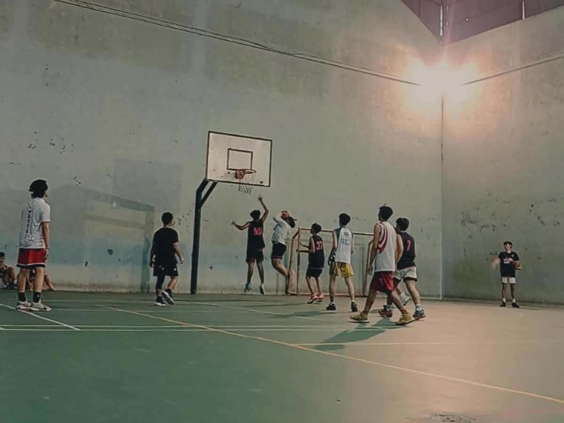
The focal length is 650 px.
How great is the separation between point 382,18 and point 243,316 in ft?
48.1

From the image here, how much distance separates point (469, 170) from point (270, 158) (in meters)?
7.47

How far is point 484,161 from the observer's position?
859 inches

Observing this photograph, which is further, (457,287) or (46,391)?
(457,287)

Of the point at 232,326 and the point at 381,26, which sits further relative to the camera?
the point at 381,26

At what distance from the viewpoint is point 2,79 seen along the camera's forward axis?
16.2m

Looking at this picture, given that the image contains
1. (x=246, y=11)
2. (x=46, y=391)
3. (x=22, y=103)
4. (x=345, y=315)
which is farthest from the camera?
(x=246, y=11)

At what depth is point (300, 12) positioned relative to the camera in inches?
818

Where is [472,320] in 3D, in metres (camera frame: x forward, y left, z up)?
(12.55, -3.66, -2.09)

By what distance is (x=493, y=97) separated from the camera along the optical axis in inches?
854

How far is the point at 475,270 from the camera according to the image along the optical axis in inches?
865

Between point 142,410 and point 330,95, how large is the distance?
18.3m

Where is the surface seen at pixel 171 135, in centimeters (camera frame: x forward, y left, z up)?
(1830, 310, 214)

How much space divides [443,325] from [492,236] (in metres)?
11.2

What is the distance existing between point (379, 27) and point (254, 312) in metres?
13.6

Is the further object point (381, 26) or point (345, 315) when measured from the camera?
point (381, 26)

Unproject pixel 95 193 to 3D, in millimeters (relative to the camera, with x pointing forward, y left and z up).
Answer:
(17188, 4918, 464)

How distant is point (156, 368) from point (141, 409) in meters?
1.47

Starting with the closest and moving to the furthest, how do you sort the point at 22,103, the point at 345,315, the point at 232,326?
1. the point at 232,326
2. the point at 345,315
3. the point at 22,103

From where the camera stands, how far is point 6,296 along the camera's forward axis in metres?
13.5

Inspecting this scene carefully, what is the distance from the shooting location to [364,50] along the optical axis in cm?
2203

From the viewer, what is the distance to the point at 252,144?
18.9 metres

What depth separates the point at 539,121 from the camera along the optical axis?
2012 cm
